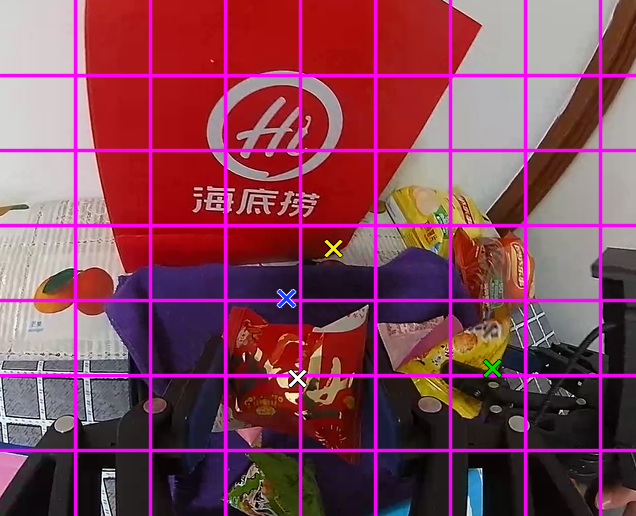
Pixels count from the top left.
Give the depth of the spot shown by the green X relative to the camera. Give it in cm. Measured from the camera, the spot shown by the green X is 18.9 cm away.
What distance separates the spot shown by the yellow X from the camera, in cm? The distance between the lens and the spot shown by the yellow X is 32.0 cm.
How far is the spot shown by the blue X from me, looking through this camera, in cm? In this image, the depth of the spot shown by the blue X is roughly 27.4 cm.
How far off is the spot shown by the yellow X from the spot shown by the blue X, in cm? The actual distance between the spot shown by the blue X and the spot shown by the yellow X is close to 7.7 cm.
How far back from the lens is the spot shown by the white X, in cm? The spot shown by the white X sits 9.5 cm from the camera.
